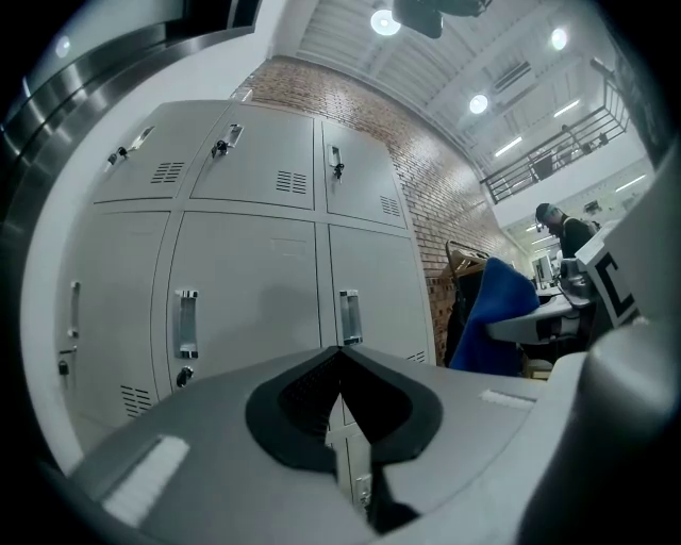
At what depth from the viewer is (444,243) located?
4.602ft

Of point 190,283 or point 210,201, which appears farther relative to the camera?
point 210,201

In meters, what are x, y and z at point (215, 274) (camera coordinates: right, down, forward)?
(-0.211, 0.006, 0.232)

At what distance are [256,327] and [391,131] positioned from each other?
8.562 ft

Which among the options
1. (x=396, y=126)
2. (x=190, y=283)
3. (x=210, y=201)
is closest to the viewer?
(x=190, y=283)

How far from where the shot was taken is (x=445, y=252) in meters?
1.359

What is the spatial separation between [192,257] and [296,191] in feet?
0.824

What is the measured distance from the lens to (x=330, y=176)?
0.392 meters

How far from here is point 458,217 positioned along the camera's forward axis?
174.3 cm

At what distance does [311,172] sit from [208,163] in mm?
250

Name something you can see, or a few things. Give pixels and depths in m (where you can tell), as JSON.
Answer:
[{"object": "person", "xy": [554, 221]}, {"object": "doors", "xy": [250, 286], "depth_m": 0.252}]

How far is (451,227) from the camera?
157.6cm

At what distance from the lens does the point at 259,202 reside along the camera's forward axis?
29.4 cm

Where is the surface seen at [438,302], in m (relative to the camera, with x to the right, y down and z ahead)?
(0.734, 0.239, 1.077)

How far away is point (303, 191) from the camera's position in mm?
345

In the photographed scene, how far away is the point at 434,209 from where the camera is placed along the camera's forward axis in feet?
4.961

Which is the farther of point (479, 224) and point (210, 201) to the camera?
point (479, 224)

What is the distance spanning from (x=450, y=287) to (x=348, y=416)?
1.313m
